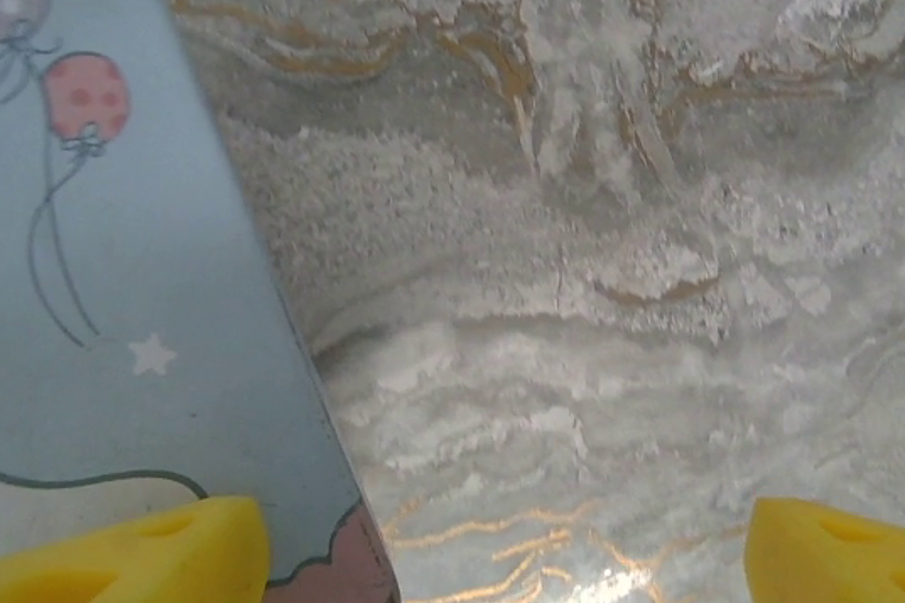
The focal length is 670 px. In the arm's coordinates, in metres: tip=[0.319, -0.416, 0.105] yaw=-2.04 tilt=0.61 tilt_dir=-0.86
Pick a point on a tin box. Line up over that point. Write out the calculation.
Tin box: pixel (98, 303)
Going straight down, the gripper lands at: (422, 454)
Error right in the image ≈ -0.056 m
Error up in the image ≈ 0.032 m
Image right, in the arm's axes = (cos(yaw), sin(yaw)) = (cos(-2.04), sin(-2.04)) = (-0.452, -0.892)
Image up, in the arm's axes = (-sin(yaw), cos(yaw)) = (0.892, -0.452)
Move = error right × image right + error up × image up = -0.056 × (-0.452, -0.892) + 0.032 × (0.892, -0.452) = (0.054, 0.035) m
Target = tip + move = (0.319, -0.416) + (0.054, 0.035) = (0.373, -0.381) m
Length of the move = √(0.054² + 0.035²) = 0.064 m
Already lined up (within 0.02 m)? 0.064 ≥ 0.02, so no
